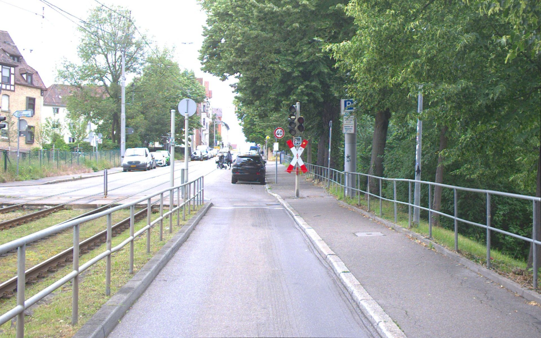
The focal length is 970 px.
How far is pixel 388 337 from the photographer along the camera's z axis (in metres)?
8.13

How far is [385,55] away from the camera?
1383cm

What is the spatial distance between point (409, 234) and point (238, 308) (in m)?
8.45

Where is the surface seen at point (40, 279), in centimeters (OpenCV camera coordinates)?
(-374, 185, 1578)

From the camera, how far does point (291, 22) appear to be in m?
30.2

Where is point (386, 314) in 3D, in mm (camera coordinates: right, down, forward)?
(1128, 1419, 9278)

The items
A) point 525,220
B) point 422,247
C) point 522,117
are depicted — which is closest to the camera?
point 522,117

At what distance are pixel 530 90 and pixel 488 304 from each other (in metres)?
4.30

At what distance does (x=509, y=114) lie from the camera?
13.4m

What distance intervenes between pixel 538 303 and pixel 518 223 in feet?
45.6

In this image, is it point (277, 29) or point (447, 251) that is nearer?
point (447, 251)

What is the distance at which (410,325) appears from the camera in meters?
8.70

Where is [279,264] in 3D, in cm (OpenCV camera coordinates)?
(15, 145, 1426)

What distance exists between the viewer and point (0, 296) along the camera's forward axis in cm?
1383

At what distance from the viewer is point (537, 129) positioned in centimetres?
1545

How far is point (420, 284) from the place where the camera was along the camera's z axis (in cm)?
1150

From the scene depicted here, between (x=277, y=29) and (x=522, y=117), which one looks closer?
(x=522, y=117)

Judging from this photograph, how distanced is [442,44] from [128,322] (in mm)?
6352

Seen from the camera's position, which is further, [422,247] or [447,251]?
[422,247]

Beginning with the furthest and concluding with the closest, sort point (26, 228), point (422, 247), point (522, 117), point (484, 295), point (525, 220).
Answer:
point (26, 228)
point (525, 220)
point (422, 247)
point (522, 117)
point (484, 295)

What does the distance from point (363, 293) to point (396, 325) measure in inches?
83.2

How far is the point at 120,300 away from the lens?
9582 mm

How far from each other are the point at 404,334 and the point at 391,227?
1181cm
